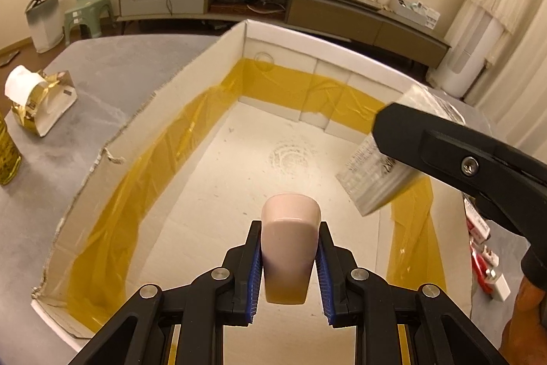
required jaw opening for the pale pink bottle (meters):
0.024
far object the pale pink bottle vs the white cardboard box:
white cardboard box
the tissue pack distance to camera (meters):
0.087
